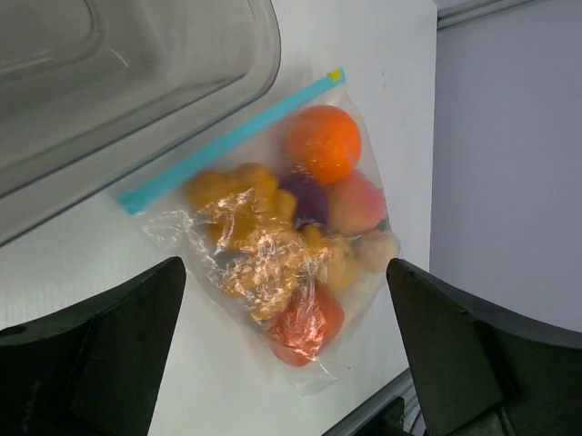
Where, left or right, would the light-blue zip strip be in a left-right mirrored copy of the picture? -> right
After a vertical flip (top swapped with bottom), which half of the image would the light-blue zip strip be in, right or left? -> left
